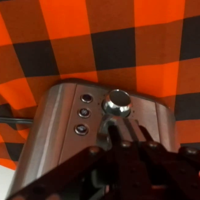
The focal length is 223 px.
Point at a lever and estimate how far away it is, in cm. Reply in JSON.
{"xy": [103, 128], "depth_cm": 17.8}
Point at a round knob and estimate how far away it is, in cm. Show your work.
Position in the image: (117, 103)
Endpoints: (104, 100), (130, 105)
Apparent size = √((130 - 104)² + (105 - 100)²) = 26 px
True size ≈ 2.2 cm
Distance from the camera = focal length × true size / apparent size = 223 × 2.2 / 26 = 18.9 cm
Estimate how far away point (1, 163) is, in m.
0.37
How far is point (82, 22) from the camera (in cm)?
19.4
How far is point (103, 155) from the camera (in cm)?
11.8
